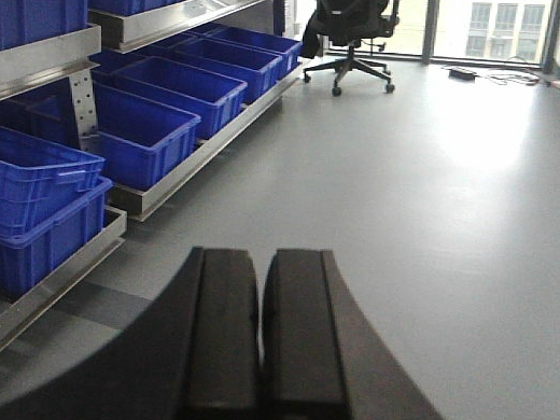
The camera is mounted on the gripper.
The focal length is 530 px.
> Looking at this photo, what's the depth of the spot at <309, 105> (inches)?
~122.0 inches
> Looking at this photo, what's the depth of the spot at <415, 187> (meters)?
~2.215 meters
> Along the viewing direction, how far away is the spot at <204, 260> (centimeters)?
~11.1 centimeters
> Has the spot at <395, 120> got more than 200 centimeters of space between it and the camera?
yes
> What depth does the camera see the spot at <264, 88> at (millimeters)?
~2523 millimeters
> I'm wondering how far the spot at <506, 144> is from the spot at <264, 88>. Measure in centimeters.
~118.6 centimeters
